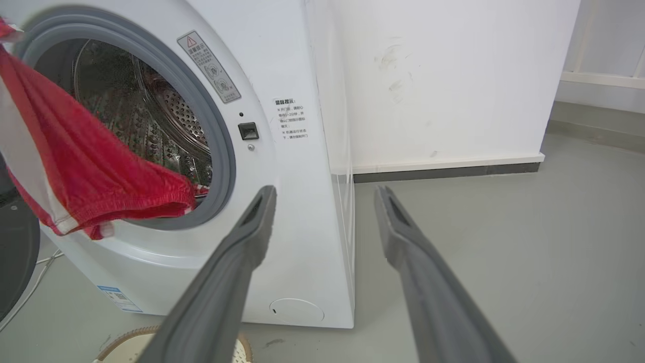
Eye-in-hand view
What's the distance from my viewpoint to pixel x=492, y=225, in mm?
735 mm
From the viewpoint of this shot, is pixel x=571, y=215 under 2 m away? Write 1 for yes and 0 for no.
1
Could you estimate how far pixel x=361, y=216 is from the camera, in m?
0.861 m
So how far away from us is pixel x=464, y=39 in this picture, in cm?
70.8 cm
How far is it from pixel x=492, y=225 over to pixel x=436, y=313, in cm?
84.2 cm
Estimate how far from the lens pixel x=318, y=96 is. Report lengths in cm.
26.8 cm
